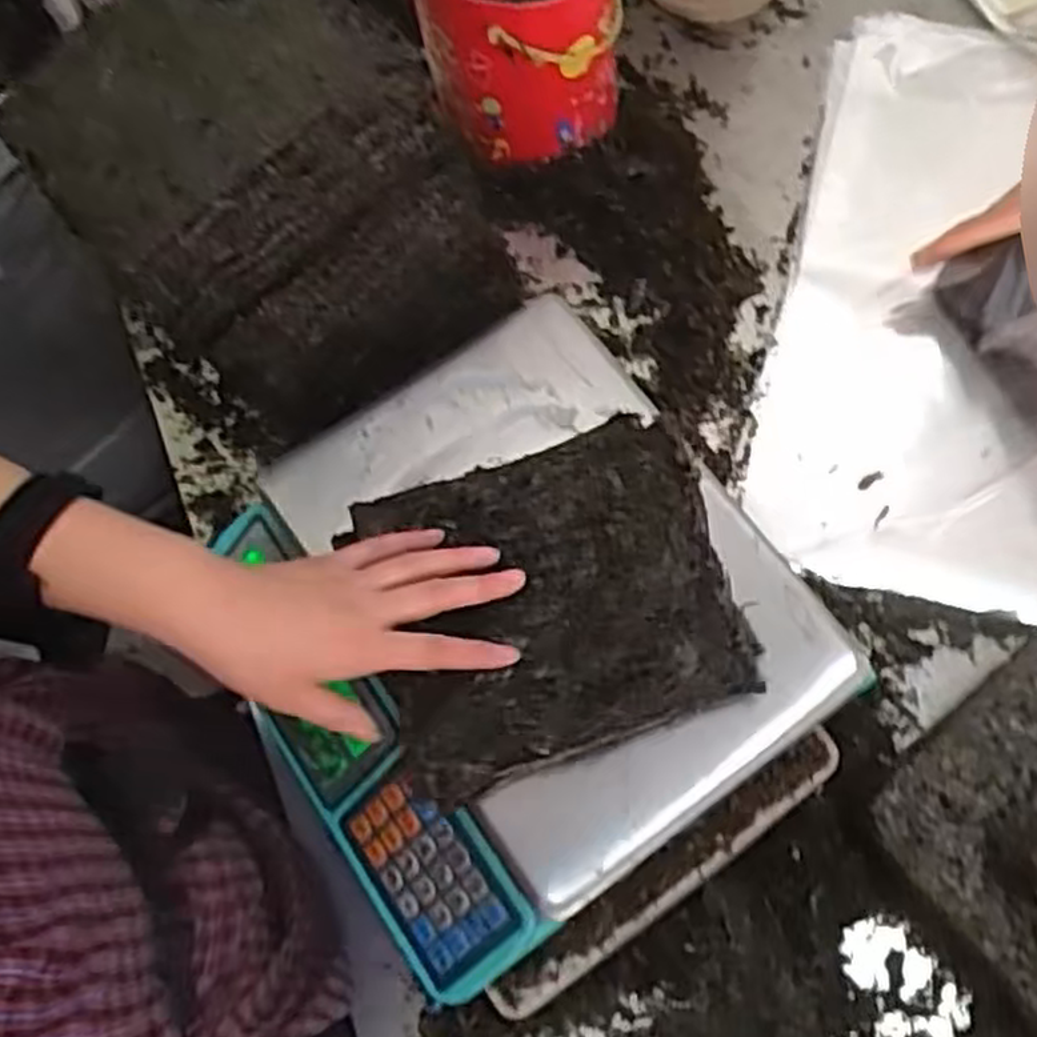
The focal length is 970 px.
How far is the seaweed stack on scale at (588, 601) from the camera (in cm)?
56.0
